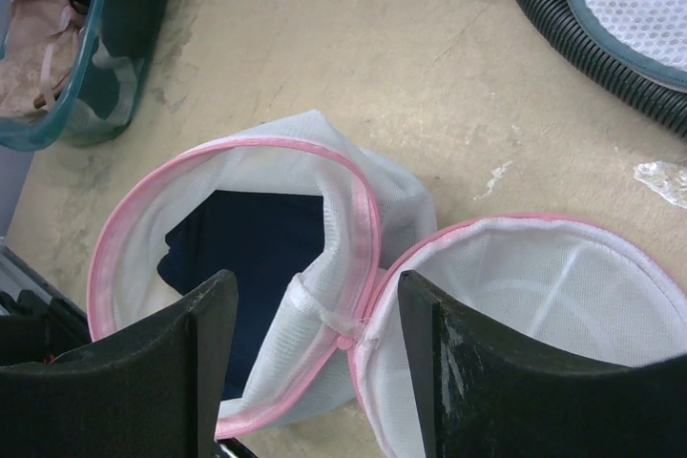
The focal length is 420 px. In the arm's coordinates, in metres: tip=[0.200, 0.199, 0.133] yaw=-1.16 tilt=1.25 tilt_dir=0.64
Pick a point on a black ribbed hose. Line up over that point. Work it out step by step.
Black ribbed hose: pixel (686, 112)
Going straight down, the gripper lands at: (391, 296)
Gap right in the image: about 0.127 m
Gap up in the image: about 0.074 m
Image right, in the arm's axes = (cos(yaw), sin(yaw)) = (cos(-1.16), sin(-1.16)) = (0.399, -0.917)
Image up, in the arm's axes = (-sin(yaw), cos(yaw)) = (0.917, 0.399)
Move = gap right * image right + gap up * image up = 0.127 * (0.399, -0.917) + 0.074 * (0.917, 0.399) = (0.119, -0.087) m
Goal = tip + move = (0.200, 0.199) + (0.119, -0.087) = (0.319, 0.112) m
Length of the move = sqrt(0.119^2 + (-0.087)^2) = 0.147 m
Lined up already (within 0.02 m)? 0.147 >= 0.02, so no
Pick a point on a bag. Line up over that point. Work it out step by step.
Bag: pixel (540, 269)
Going straight down, the gripper lands at: (391, 296)
Gap right in the image: about 0.059 m
Gap up in the image: about 0.016 m
Image right, in the arm's axes = (cos(yaw), sin(yaw)) = (cos(-1.16), sin(-1.16)) = (0.399, -0.917)
Image up, in the arm's axes = (-sin(yaw), cos(yaw)) = (0.917, 0.399)
Move = gap right * image right + gap up * image up = 0.059 * (0.399, -0.917) + 0.016 * (0.917, 0.399) = (0.038, -0.048) m
Goal = tip + move = (0.200, 0.199) + (0.038, -0.048) = (0.238, 0.151) m
Length of the move = sqrt(0.038^2 + (-0.048)^2) = 0.061 m
Lined up already (within 0.02 m)? 0.061 >= 0.02, so no
